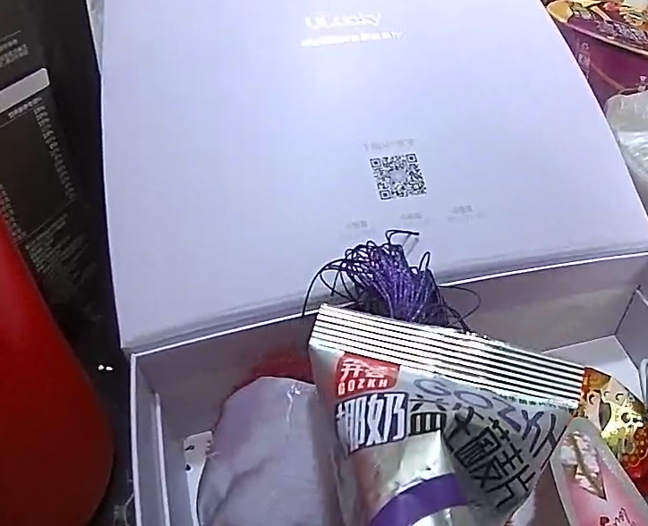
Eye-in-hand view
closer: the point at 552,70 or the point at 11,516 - The point at 11,516
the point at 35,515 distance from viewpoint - 16.5 cm
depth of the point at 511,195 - 21.3 cm
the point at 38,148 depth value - 21.5 cm
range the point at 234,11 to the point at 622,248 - 20.5 cm
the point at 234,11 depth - 24.3 cm
